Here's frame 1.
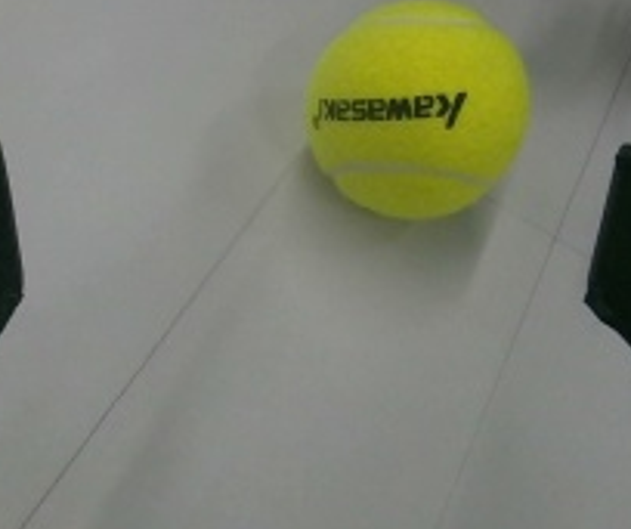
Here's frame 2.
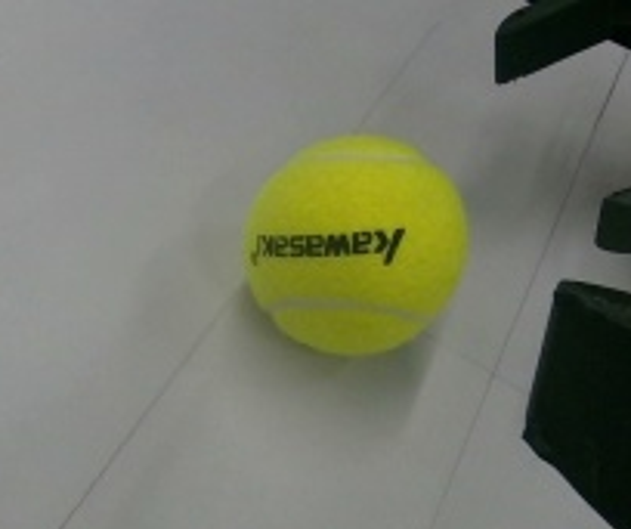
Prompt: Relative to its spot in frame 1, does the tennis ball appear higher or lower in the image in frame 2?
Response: lower

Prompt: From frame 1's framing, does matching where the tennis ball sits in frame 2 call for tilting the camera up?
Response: yes

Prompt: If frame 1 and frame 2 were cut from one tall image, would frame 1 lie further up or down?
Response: down

